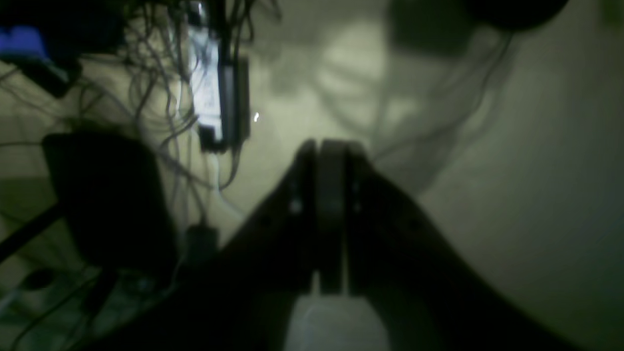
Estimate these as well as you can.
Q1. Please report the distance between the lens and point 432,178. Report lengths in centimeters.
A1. 36

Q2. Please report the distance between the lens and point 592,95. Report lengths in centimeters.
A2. 31

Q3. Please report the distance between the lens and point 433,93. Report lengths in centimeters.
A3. 33

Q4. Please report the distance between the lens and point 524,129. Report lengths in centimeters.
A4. 33

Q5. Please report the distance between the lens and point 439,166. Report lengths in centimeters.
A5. 35

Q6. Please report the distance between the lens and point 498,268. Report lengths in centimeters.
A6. 39

